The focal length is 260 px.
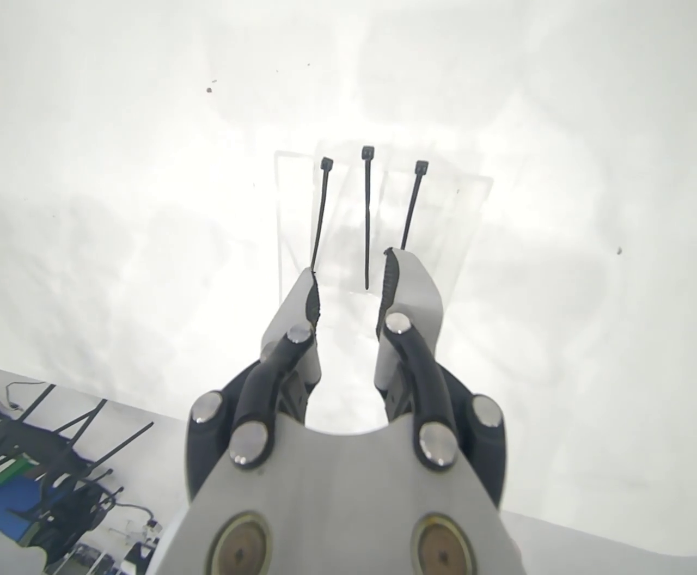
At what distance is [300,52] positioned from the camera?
0.12 meters

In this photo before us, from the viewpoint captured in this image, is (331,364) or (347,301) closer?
(347,301)

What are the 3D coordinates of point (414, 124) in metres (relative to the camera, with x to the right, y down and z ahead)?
(0.032, -0.077, 0.125)

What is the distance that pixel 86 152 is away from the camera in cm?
17.2

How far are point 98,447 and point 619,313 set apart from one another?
4.24 metres

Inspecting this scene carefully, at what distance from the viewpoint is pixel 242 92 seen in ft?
0.44

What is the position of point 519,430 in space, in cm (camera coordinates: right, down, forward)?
(13.9, 13.0, 20.4)

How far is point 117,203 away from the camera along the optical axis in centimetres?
18.8

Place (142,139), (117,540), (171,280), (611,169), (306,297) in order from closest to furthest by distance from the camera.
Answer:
1. (306,297)
2. (611,169)
3. (142,139)
4. (171,280)
5. (117,540)

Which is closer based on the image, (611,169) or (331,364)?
(611,169)

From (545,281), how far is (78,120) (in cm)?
32.2

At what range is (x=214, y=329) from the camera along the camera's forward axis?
233mm

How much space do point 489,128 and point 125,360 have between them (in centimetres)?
42.1

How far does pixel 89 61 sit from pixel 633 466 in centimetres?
48.5

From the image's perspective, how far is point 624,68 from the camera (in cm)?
10.0

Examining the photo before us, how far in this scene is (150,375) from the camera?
0.967ft

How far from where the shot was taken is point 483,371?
0.18 metres
